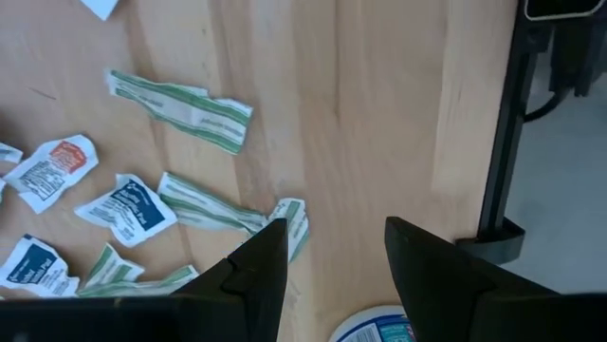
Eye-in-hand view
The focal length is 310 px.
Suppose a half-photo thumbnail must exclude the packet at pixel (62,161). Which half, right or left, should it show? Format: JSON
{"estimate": "right"}
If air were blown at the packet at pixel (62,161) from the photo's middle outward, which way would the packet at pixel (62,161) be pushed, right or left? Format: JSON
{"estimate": "left"}
